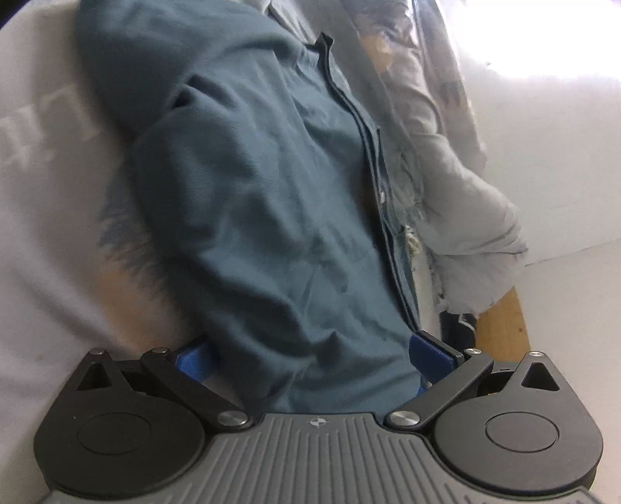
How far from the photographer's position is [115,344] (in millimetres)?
84

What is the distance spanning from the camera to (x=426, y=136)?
21.85 inches

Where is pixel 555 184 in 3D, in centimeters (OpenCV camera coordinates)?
(121.2, -40.8, 105.5)

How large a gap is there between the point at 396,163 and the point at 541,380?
0.561 metres

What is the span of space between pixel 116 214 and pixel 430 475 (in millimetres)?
128

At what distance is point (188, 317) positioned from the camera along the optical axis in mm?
118

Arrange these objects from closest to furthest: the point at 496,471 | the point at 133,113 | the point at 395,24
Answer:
the point at 496,471, the point at 133,113, the point at 395,24

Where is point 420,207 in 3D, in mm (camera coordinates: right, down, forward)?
(233, -130, 618)

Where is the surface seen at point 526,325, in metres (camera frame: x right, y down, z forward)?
(1.057, 0.307, 1.159)

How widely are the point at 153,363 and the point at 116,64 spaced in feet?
0.396

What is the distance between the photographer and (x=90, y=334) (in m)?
0.076

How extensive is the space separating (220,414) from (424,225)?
2.660ft

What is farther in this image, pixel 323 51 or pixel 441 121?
pixel 441 121

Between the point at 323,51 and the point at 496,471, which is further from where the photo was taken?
the point at 323,51

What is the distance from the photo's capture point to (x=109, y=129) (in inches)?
3.56

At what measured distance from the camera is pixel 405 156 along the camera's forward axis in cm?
56.7

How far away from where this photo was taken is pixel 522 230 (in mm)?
851

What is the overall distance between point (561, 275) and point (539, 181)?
1.886ft

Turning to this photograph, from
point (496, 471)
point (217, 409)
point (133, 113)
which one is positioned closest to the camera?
point (496, 471)

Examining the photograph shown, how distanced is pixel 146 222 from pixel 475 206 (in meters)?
0.791

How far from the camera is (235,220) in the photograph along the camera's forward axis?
0.380 feet

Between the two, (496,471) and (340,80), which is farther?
(340,80)

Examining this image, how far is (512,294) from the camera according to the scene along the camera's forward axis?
1.282 metres
